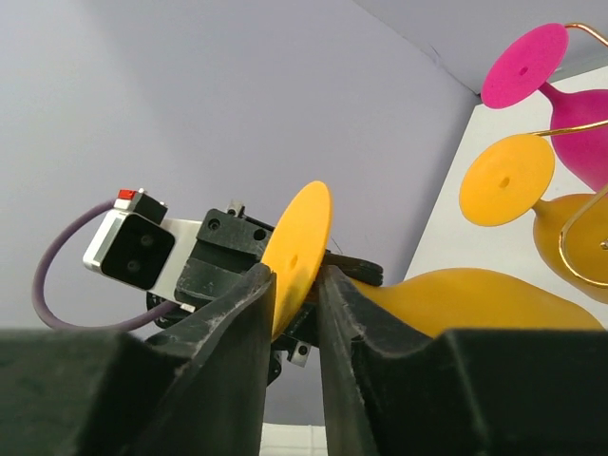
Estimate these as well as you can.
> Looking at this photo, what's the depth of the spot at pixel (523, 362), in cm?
Its depth is about 3.3 cm.
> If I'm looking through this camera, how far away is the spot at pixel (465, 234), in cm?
Approximately 75.7 cm.
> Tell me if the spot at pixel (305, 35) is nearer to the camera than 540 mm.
no
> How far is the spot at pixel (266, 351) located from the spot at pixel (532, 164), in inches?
8.9 in or so.
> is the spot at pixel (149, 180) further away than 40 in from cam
no
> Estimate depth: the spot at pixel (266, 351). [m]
Somewhere near 0.129 m.
